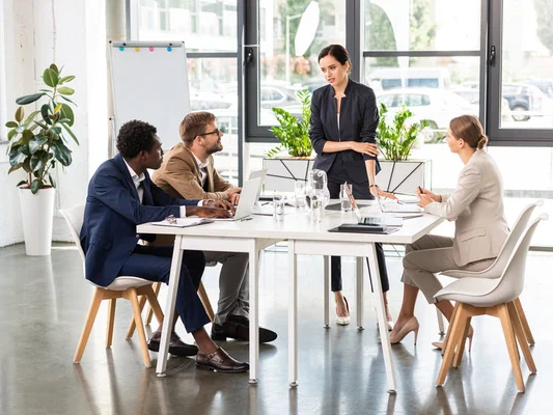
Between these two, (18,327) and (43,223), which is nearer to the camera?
(18,327)

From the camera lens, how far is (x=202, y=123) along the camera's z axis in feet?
17.0

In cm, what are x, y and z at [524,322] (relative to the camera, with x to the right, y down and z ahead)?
(134, 62, 510)

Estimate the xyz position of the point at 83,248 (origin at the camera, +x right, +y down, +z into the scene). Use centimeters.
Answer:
(-98, 21, 480)

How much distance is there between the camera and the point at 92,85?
871cm

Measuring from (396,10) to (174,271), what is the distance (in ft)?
15.7

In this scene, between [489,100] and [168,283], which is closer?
[168,283]

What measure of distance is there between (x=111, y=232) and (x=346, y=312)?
1.65 meters

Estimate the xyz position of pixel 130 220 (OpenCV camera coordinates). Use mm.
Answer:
(-723, 64, 4678)

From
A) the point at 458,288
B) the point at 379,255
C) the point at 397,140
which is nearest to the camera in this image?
the point at 458,288

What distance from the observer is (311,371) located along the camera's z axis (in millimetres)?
4615

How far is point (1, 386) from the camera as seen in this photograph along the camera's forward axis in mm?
4448

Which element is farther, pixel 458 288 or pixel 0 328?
pixel 0 328

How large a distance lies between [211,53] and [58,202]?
6.59 feet

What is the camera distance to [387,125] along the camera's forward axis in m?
8.07

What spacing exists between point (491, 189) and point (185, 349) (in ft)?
5.79

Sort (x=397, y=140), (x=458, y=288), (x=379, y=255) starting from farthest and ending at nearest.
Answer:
(x=397, y=140), (x=379, y=255), (x=458, y=288)

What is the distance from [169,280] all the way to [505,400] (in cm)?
164

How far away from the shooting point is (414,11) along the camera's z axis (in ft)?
27.7

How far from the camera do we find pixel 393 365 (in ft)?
14.3

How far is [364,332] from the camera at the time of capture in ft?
17.8

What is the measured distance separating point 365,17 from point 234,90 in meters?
1.40

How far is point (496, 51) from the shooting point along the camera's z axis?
27.2 feet
